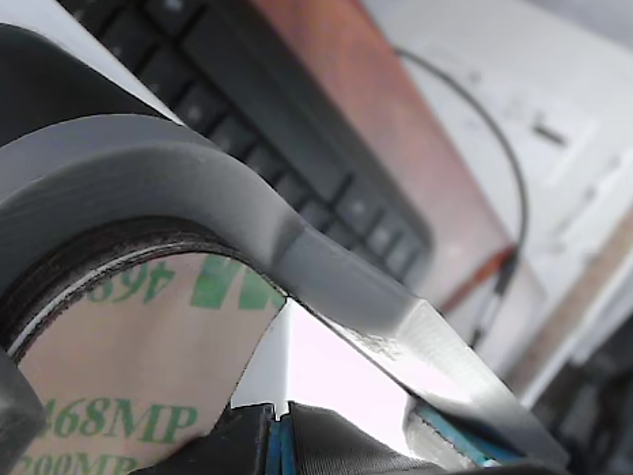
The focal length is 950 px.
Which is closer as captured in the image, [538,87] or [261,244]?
[261,244]

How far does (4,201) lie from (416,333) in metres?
0.054

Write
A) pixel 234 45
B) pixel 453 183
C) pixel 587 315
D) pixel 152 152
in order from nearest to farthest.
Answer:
pixel 152 152
pixel 234 45
pixel 453 183
pixel 587 315

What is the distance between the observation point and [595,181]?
5.488ft

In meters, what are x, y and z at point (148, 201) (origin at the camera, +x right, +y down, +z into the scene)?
(-0.019, -0.004, 0.106)

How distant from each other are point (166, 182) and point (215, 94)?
1.429 feet

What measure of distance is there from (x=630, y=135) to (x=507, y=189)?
30.3cm

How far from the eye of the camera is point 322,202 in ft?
2.162

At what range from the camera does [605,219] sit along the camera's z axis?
5.366 feet

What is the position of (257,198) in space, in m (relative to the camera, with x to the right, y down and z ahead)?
(-0.007, -0.005, 0.117)

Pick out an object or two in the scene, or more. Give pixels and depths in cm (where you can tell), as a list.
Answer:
- protective film (120, 394)
- black keyboard (188, 26): 49.1 cm

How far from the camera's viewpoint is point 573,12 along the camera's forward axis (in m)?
1.979

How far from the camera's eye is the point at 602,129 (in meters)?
1.731

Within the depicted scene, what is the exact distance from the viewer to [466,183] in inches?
31.07

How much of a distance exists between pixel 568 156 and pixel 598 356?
0.506 metres

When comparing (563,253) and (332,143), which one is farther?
(563,253)

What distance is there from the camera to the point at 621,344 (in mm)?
1953

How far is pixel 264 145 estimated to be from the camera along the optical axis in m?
0.586
